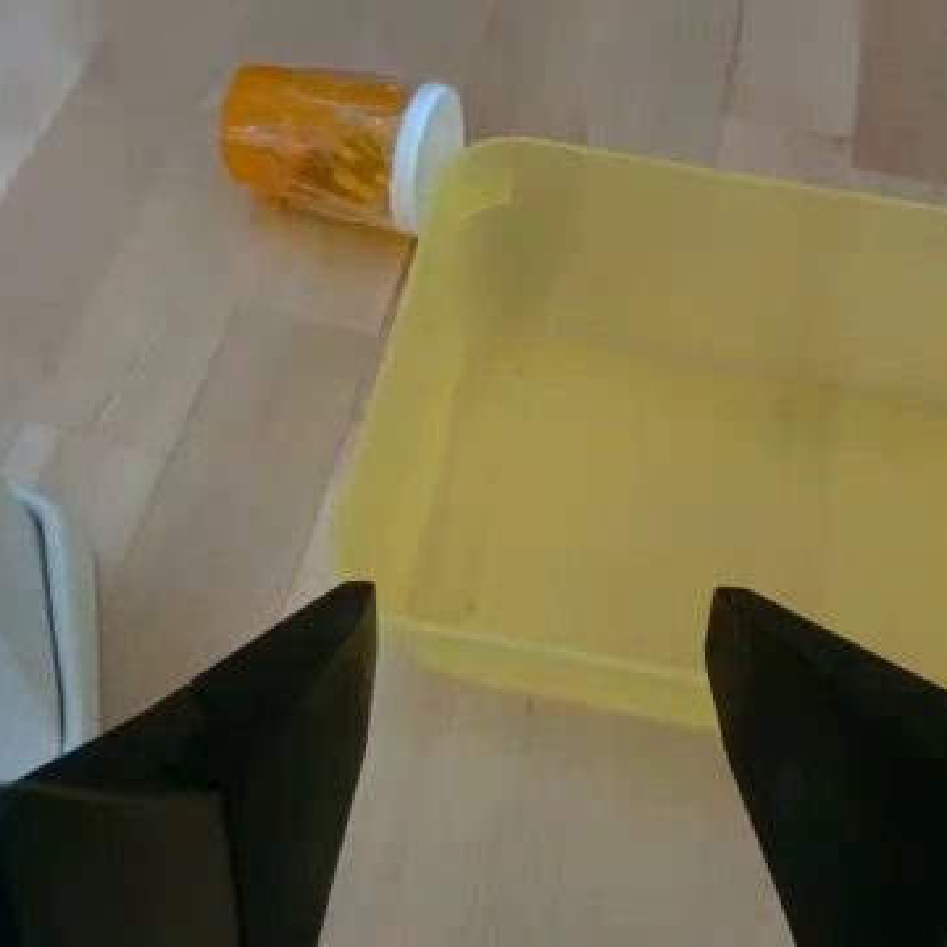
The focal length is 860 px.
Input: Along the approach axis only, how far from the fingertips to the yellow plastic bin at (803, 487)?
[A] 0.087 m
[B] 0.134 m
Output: [B]
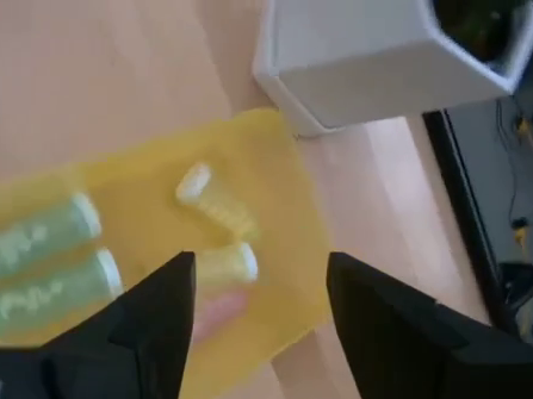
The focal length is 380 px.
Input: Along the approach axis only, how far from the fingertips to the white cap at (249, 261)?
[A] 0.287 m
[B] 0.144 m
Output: [B]
